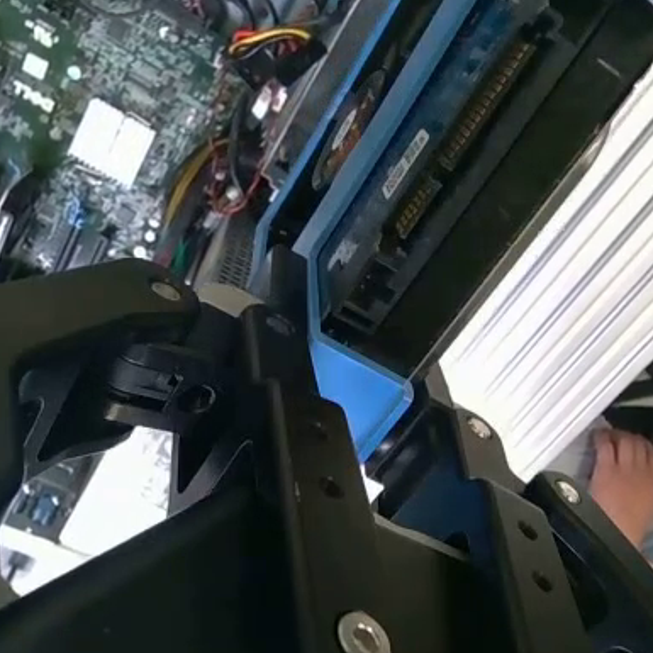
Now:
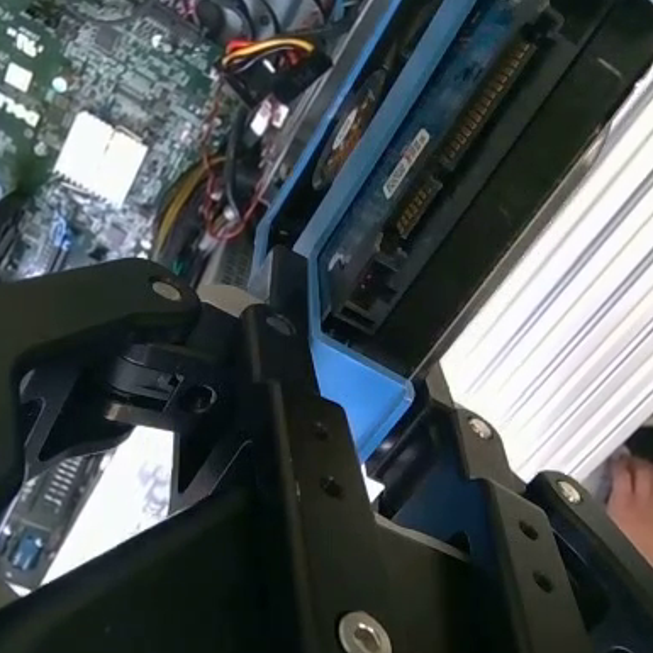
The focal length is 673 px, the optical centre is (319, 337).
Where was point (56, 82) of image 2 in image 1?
[71, 70]
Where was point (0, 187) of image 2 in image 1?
[18, 169]
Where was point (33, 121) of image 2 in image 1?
[48, 107]
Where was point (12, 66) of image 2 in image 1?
[30, 56]
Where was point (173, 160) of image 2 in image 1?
[179, 143]
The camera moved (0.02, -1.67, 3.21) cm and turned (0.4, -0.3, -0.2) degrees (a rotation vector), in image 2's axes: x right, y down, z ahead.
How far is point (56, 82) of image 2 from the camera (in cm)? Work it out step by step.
Match in image 1: (71, 70)
Lens distortion: small
Corrected for the turn = (71, 70) rotated by (-0.4, 0.3, 0.2) degrees = (77, 75)
Shift in x = 77 - 56 = 21 px
Pixels from centre = 77 - 319 = -242 px
Depth = (focal length * move right - pixels from centre * move ahead) / shift = (673 * 0.02 - (-242) * 3.21) / 21 = (13.46 - (-776.82)) / 21 = 790.28 / 21 = 37.6 cm
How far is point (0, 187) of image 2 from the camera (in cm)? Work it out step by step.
Match in image 1: (18, 169)
Lens distortion: small
Corrected for the turn = (18, 169) rotated by (-0.4, 0.3, 0.2) degrees = (23, 173)
Shift in x = 23 - 0 = 23 px
Pixels from centre = 23 - 319 = -296 px
Depth = (focal length * move right - pixels from centre * move ahead) / shift = (673 * 0.02 - (-296) * 3.21) / 23 = (13.46 - (-950.16)) / 23 = 963.62 / 23 = 41.9 cm
